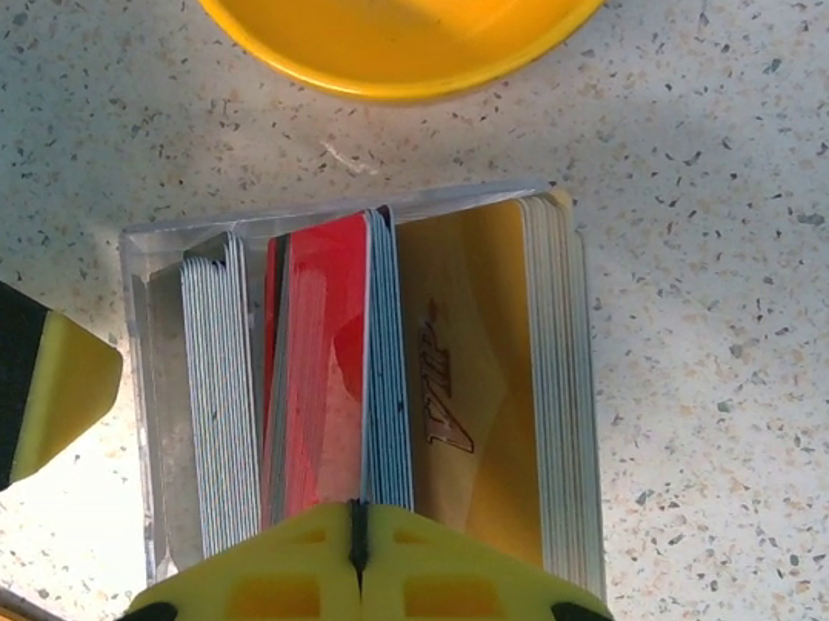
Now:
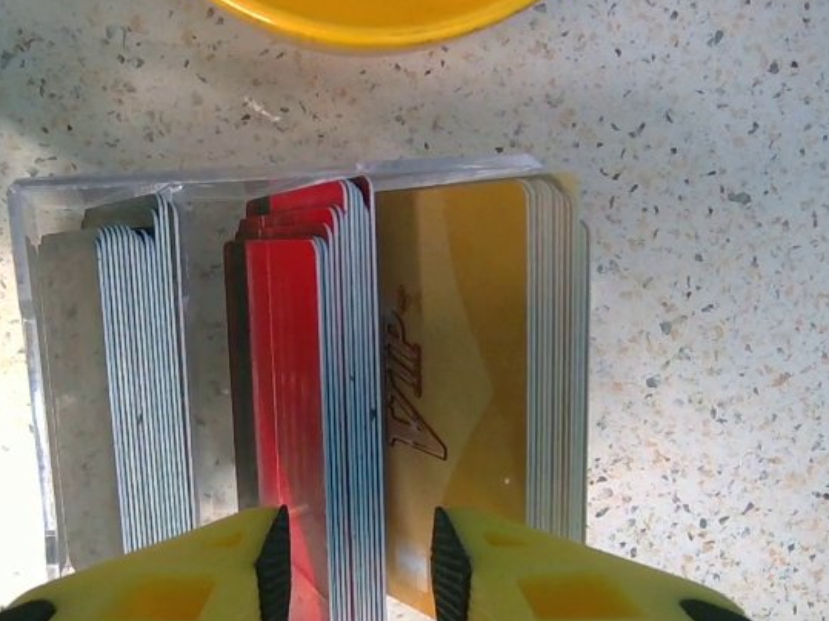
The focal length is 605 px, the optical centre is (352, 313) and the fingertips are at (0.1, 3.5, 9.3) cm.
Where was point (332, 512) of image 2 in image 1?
[366, 496]
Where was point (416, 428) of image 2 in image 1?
[448, 425]
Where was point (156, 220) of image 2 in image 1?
[226, 252]
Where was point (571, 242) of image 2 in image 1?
[567, 252]
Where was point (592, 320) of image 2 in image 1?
[654, 342]
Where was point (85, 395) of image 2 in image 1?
[183, 406]
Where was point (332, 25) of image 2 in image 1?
[383, 83]
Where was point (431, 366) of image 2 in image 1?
[457, 370]
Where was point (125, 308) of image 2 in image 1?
[203, 324]
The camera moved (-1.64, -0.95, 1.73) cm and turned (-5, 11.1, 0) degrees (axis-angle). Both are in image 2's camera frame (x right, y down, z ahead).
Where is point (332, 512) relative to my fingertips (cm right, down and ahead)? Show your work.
Same point in image 1: (366, 496)
Lens distortion: small
With the camera's turn undone = (366, 496) rotated by (5, -11.1, 0) degrees = (249, 442)
Disparity in x = 249 − 332 = -83 px
Pixels from centre = 249 − 352 = -103 px
Depth = (focal length × move right − pixels from centre × move ahead) ÷ disparity = (605 × (-1.64) − (-103) × 1.73) ÷ (-83) = (-992.2 − (-178.19)) ÷ (-83) = -814.01 ÷ (-83) = 9.8 cm
Right of the camera = (x − centre x) × depth ÷ focal length = (332 − 352) × 9.8 ÷ 605 = -0.3 cm
Down from the camera = (y − centre y) × depth ÷ focal length = (512 − 313) × 9.8 ÷ 605 = 3.2 cm
Offset = (right, down, depth) − fingertips = (-0.3, 3.2, 9.8) − (0.1, 3.5, 9.3) = (-0.4, -0.3, 0.5) cm
Between the fingers? maybe
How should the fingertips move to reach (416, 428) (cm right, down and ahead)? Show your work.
Same point in image 1: (448, 425)
Lens distortion: small
With the camera's turn undone = (448, 425) rotated by (5, -11.1, 0) degrees = (329, 370)
Disparity in x = 329 − 416 = -87 px
Pixels from centre = 329 − 352 = -23 px
Depth = (focal length × move right − pixels from centre × move ahead) ÷ disparity = (605 × (-1.64) − (-23) × 1.73) ÷ (-87) = (-992.2 − (-39.79)) ÷ (-87) = -952.41 ÷ (-87) = 10.9 cm
Right of the camera = (x − centre x) × depth ÷ focal length = (416 − 352) × 10.9 ÷ 605 = 1.2 cm
Down from the camera = (y − centre y) × depth ÷ focal length = (428 − 313) × 10.9 ÷ 605 = 2.1 cm
Offset = (right, down, depth) − fingertips = (1.2, 2.1, 10.9) − (0.1, 3.5, 9.3) = (1.1, -1.4, 1.6) cm
Between the fingers? no
